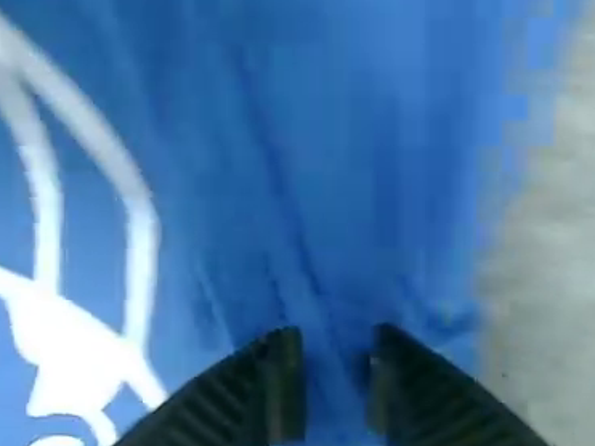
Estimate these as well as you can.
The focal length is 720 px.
**Report the depth value at the point at (x=353, y=125). (in centimeters)**
I'd say 13.3 centimeters.

**I need to know which of the point at (x=334, y=31) and the point at (x=191, y=445) is farther from the camera.**
The point at (x=334, y=31) is further away.

**From the point at (x=581, y=246), how far is the point at (x=334, y=31)? (in centimeters)**
Looks like 6.8 centimeters.

**How far is the point at (x=191, y=445) from the point at (x=292, y=363)? (in centimeters)**
~2.8 centimeters

**How far into the scene is the point at (x=95, y=13), counting from the camera? (in centimeters)**
Roughly 12.9 centimeters.

**Depth reading at the point at (x=581, y=246)? (in centimeters)**
Estimated at 14.7 centimeters.

**Work out how far the point at (x=433, y=93) is from the camera's viewpoint. (in centimeters)**
13.1 centimeters.

